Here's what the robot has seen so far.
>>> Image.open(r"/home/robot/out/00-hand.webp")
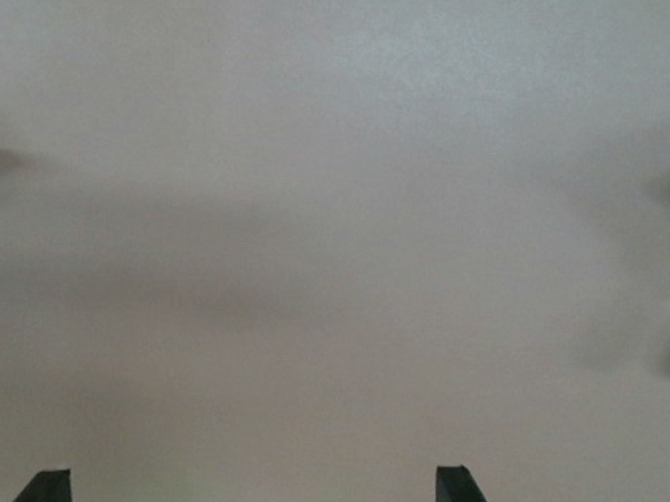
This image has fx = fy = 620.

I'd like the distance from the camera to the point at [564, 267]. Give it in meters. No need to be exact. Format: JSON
{"estimate_m": 0.69}
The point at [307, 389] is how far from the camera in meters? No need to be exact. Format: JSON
{"estimate_m": 0.72}
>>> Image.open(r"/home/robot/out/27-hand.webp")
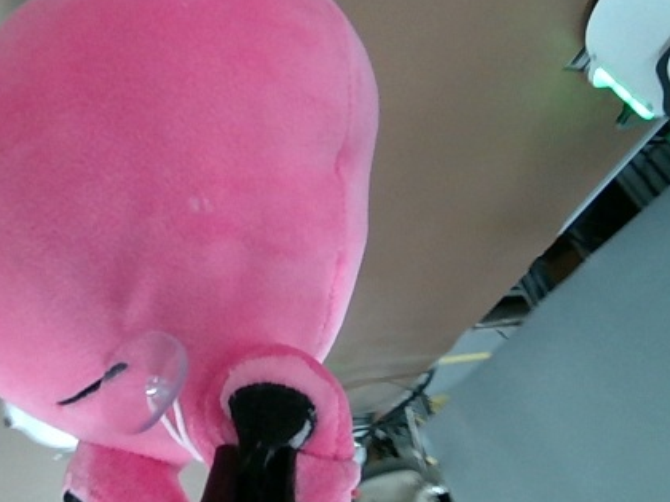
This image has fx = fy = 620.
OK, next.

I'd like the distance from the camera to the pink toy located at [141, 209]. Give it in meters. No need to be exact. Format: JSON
{"estimate_m": 0.19}
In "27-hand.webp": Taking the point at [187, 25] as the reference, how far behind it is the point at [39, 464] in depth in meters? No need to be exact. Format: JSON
{"estimate_m": 0.81}
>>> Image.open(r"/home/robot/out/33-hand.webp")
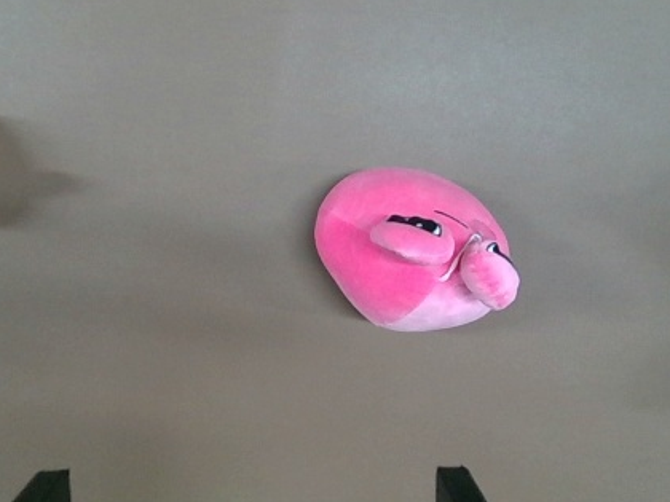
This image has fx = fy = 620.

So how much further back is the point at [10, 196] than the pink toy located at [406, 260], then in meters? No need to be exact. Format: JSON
{"estimate_m": 0.16}
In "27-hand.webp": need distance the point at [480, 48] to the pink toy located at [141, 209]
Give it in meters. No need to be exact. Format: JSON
{"estimate_m": 0.48}
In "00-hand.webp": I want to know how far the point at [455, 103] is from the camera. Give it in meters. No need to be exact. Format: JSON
{"estimate_m": 0.65}
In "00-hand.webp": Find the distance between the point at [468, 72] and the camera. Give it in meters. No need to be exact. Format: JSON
{"estimate_m": 0.64}
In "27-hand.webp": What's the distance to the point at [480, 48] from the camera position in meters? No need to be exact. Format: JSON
{"estimate_m": 0.59}
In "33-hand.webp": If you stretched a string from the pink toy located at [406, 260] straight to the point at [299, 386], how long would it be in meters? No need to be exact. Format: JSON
{"estimate_m": 0.26}
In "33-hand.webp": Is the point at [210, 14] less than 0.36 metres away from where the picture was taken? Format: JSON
{"estimate": false}
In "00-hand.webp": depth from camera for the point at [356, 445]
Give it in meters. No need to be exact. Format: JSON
{"estimate_m": 0.74}
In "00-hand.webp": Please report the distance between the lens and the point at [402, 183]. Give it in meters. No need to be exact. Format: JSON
{"estimate_m": 0.67}
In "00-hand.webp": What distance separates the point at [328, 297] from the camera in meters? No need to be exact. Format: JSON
{"estimate_m": 0.69}
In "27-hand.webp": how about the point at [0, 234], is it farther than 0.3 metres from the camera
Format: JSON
{"estimate": false}
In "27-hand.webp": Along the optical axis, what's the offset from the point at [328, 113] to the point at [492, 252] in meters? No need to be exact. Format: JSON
{"estimate_m": 0.70}
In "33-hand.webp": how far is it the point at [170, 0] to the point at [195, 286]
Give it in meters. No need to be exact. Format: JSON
{"estimate_m": 0.30}
